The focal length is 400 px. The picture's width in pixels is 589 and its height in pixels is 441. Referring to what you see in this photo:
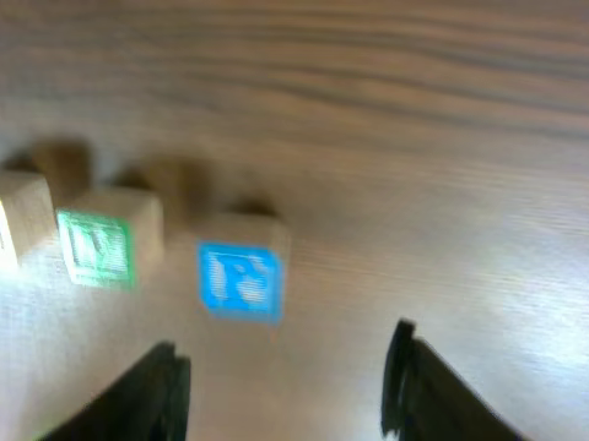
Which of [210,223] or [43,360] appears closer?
[210,223]

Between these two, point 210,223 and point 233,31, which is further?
point 210,223

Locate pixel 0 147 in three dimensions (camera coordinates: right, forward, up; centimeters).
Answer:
(-13.4, 17.0, 3.3)

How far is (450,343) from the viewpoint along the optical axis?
0.199 meters

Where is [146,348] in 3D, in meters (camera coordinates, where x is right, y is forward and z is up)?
(-0.082, 0.215, -0.071)

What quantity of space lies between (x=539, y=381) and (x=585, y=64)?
0.148 m

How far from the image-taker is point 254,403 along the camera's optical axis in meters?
0.227

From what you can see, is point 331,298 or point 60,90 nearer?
point 60,90

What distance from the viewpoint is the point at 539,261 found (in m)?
0.178

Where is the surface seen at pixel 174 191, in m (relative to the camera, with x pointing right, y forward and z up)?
(-0.053, 0.174, 0.013)

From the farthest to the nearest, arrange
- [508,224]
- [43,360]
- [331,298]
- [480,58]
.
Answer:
1. [43,360]
2. [331,298]
3. [508,224]
4. [480,58]

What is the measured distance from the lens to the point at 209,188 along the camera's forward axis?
0.172 m

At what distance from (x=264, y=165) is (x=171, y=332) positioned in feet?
0.352

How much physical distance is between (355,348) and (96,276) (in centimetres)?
12.8

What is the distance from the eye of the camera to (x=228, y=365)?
216 millimetres

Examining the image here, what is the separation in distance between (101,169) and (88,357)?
0.388ft

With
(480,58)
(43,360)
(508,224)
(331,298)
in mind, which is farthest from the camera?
(43,360)

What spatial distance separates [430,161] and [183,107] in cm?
10.1

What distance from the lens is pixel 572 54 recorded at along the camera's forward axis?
144 mm

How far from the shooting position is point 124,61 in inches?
5.97

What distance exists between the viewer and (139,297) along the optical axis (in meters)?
0.200

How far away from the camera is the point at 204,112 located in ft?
0.519

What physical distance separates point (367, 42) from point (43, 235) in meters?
0.161
